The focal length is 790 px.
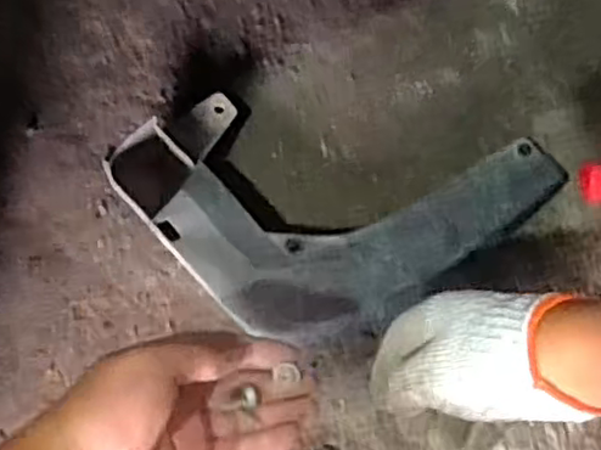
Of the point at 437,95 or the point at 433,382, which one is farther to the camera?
the point at 437,95

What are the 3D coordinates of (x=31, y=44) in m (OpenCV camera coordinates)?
(-0.244, -0.164, 0.724)

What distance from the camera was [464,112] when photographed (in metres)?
0.705

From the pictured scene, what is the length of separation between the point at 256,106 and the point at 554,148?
269 mm

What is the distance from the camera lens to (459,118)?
701mm

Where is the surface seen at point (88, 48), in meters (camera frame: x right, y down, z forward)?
(-0.194, -0.162, 0.729)

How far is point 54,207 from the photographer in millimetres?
681

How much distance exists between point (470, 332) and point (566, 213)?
1.032 feet

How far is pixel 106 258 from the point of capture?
0.667 m

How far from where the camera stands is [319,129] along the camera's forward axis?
0.697 metres

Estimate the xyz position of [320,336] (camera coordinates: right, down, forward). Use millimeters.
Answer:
(15, 80, 573)

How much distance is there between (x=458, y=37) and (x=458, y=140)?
0.110 meters

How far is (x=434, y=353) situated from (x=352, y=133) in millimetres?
322

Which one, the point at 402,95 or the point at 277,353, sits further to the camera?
the point at 402,95

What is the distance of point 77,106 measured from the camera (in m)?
0.709

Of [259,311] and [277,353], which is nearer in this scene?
[277,353]

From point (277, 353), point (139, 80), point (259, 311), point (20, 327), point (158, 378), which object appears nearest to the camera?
point (158, 378)

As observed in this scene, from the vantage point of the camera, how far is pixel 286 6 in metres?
0.742

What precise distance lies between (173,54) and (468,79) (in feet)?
0.891

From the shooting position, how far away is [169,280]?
2.150ft

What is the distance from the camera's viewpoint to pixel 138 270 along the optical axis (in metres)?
0.662

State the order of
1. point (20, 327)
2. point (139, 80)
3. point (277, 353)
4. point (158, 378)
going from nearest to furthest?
1. point (158, 378)
2. point (277, 353)
3. point (20, 327)
4. point (139, 80)

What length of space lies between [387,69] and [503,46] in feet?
0.375
